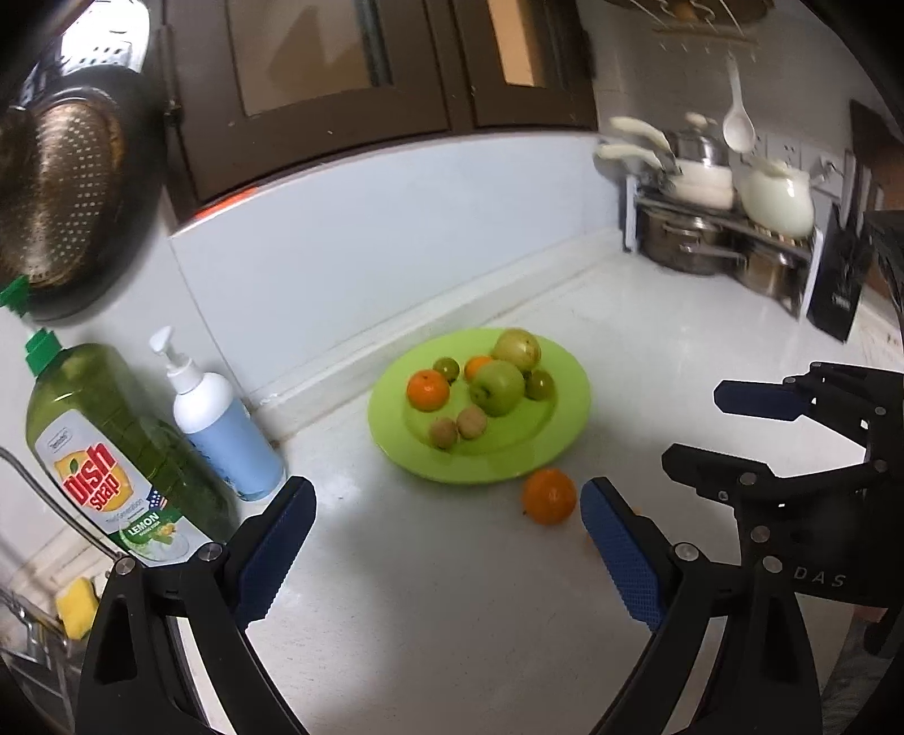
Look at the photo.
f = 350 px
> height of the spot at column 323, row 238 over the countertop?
18 cm
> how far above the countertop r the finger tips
14 cm
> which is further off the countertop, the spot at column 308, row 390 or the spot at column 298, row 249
The spot at column 298, row 249
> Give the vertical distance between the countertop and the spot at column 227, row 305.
16 cm
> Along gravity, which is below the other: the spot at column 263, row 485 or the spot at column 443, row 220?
The spot at column 263, row 485
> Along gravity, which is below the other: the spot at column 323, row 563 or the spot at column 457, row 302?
The spot at column 323, row 563
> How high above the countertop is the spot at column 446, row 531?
0 cm
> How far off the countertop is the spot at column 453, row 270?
9 cm
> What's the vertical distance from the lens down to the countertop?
24 cm
